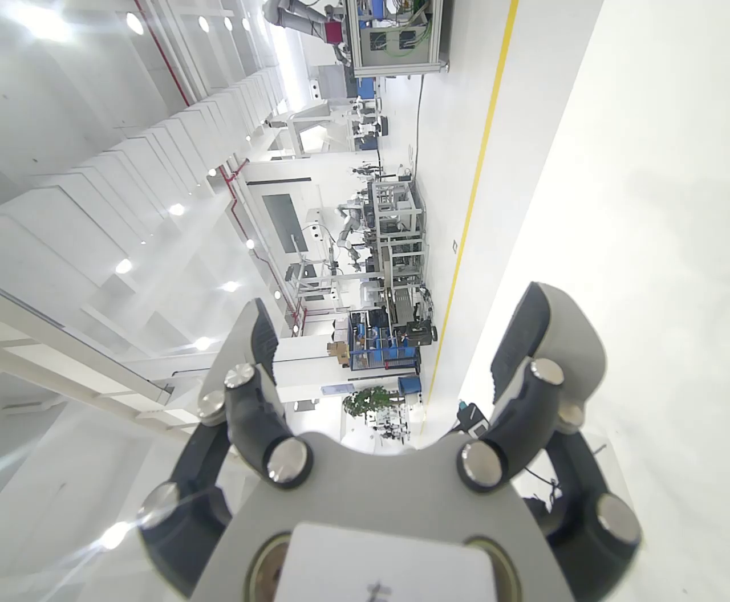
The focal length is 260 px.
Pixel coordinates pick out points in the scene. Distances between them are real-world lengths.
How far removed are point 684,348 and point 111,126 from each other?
4.96 meters

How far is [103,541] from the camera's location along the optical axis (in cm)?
294.1

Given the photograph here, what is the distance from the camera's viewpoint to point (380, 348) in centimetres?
585.3

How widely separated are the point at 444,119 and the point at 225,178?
470.8cm

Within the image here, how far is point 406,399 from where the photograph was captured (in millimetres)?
6238

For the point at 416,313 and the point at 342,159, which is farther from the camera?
the point at 342,159

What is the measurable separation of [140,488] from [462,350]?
4709 mm

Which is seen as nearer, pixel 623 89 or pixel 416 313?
pixel 623 89

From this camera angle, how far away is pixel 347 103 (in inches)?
258.91

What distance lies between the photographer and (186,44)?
3749 millimetres

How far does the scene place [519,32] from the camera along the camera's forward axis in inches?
57.47

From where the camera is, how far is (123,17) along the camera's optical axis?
3.08 m

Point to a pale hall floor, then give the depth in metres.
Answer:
[529, 142], 1.457 metres

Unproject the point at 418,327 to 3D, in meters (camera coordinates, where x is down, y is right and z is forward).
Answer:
(0.791, 0.548, 4.392)

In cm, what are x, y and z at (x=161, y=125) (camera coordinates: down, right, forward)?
(-195.4, -283.2, 318.6)

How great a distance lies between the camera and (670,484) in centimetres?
20.9

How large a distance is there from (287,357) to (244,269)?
7.584 feet

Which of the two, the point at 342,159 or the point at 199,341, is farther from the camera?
the point at 342,159
